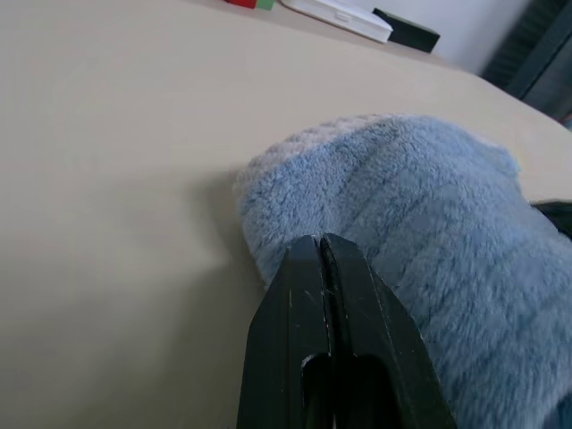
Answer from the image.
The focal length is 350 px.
[INFO] the point at <475, 243> camera range (cm): 8.4
[INFO] front-most of the point at <314, 197>, the point at <450, 246>: point at <450, 246>
[INFO] the point at <147, 269> distance to camera (cm): 9.1
[INFO] the point at <515, 378> distance to camera (cm): 6.4
[INFO] distance between the point at <314, 197> and the point at <450, 246> (cm): 4.1
[INFO] the point at <428, 293> → the point at <475, 243> length (cm): 1.7
[INFO] the point at <428, 293> camera distance (cm): 8.0
[INFO] the point at <431, 267> depth (from camera) (cm): 8.3
